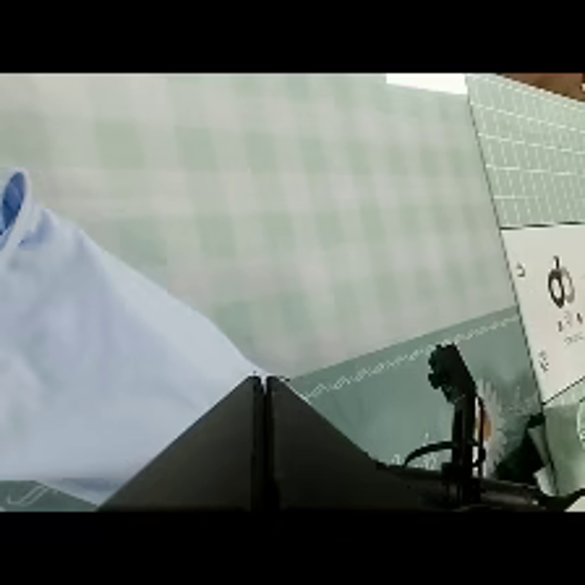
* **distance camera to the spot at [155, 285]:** 48.4 centimetres
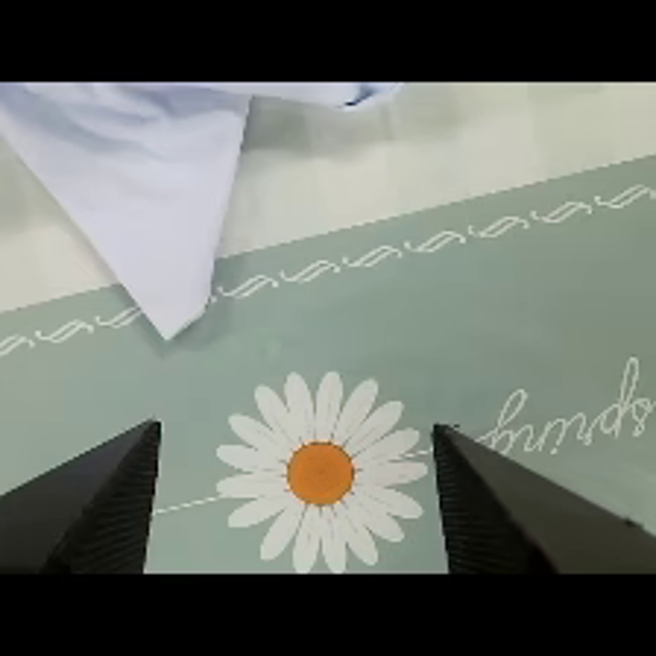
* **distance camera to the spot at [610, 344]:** 39.5 centimetres
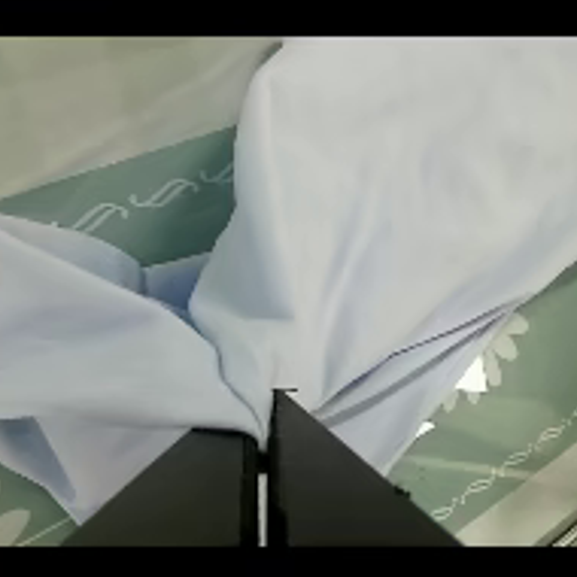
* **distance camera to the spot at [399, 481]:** 40.9 centimetres
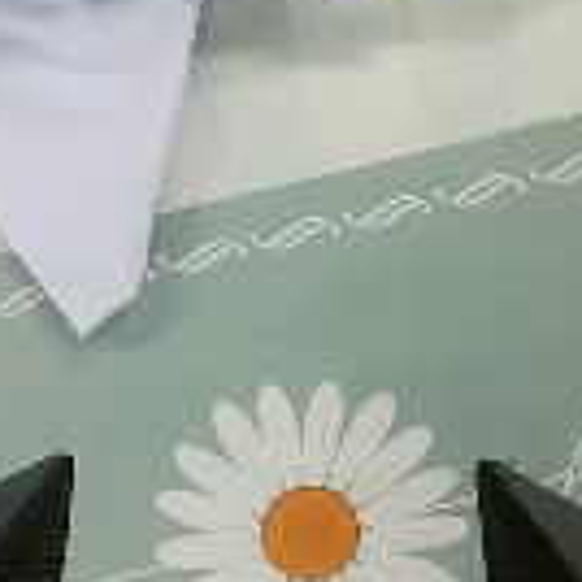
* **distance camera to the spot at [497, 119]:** 38.7 centimetres
